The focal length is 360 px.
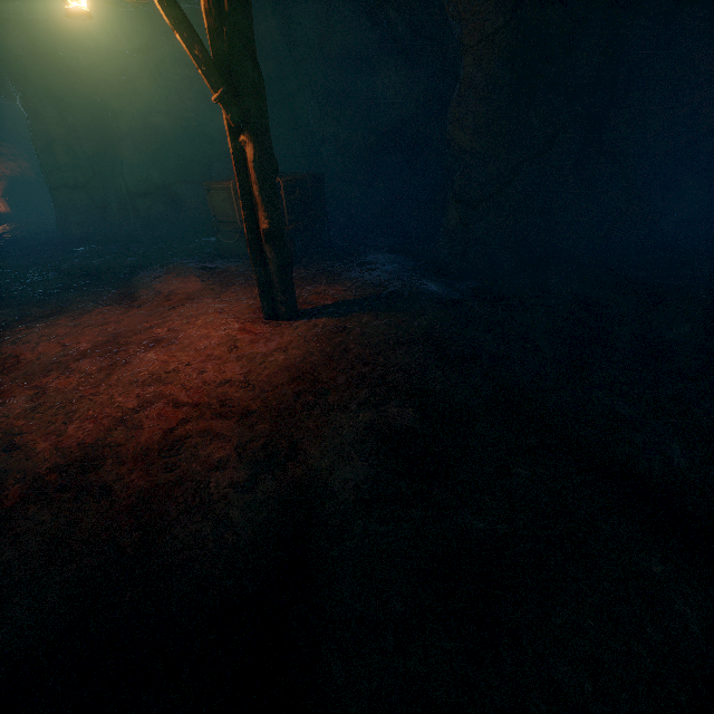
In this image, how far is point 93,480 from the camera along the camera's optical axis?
3043 millimetres

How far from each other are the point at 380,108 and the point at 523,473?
9.36m

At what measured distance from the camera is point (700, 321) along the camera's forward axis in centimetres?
439

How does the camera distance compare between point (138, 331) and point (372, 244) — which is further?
point (372, 244)

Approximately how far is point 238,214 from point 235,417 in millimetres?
5968

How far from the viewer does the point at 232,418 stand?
359 centimetres

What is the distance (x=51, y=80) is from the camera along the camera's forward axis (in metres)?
9.23

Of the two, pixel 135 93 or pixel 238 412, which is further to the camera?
pixel 135 93

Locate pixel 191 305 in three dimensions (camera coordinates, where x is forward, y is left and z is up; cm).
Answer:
(618, 287, 90)

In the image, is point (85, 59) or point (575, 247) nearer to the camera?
point (575, 247)

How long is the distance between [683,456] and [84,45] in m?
13.6

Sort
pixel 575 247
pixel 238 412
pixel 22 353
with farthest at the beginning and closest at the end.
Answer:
pixel 575 247 > pixel 22 353 > pixel 238 412

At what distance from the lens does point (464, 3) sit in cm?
543

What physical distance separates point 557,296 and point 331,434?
4419mm

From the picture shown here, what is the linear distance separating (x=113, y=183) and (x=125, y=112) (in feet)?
6.56

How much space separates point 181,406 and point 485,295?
192 inches

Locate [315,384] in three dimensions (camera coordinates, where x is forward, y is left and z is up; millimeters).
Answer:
(4012, 470, -307)

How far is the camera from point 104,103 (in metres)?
10.1

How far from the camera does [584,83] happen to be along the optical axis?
634 cm

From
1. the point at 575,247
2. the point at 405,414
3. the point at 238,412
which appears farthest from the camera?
the point at 575,247

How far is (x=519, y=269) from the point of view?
6395 millimetres

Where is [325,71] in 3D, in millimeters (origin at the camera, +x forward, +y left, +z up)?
(9445, 841, 7541)

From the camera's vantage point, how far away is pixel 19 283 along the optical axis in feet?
25.7
